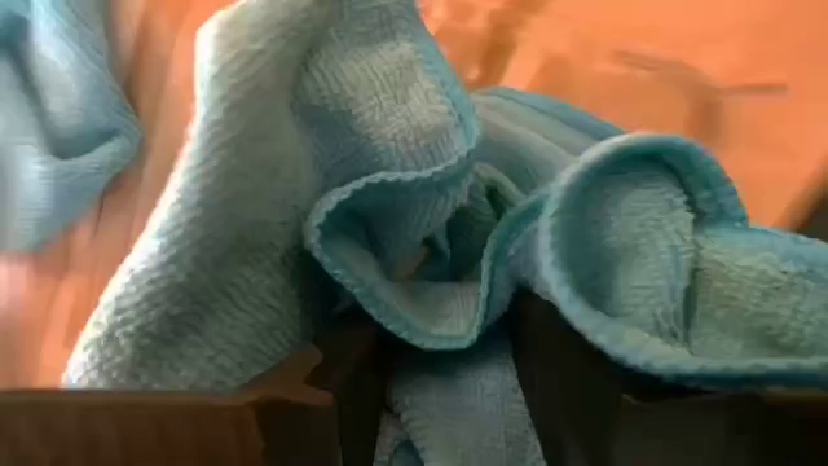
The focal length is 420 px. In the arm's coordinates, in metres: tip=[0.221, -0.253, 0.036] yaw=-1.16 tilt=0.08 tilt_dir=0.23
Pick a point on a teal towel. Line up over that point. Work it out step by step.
Teal towel: pixel (427, 246)
Spot straight below the gripper: (455, 309)
Gap right in the image ≈ -0.008 m
Gap up in the image ≈ 0.021 m
Image right, in the arm's axes = (cos(yaw), sin(yaw)) = (cos(-1.16), sin(-1.16)) = (0.399, -0.917)
Image up, in the arm's axes = (-sin(yaw), cos(yaw)) = (0.917, 0.399)
Move = gap right * image right + gap up * image up = -0.008 * (0.399, -0.917) + 0.021 * (0.917, 0.399) = (0.016, 0.016) m
Goal = tip + move = (0.221, -0.253) + (0.016, 0.016) = (0.237, -0.237) m
Length of the move = sqrt(0.016^2 + 0.016^2) = 0.023 m
Lined up before the move (within 0.02 m)? 0.023 >= 0.02, so no
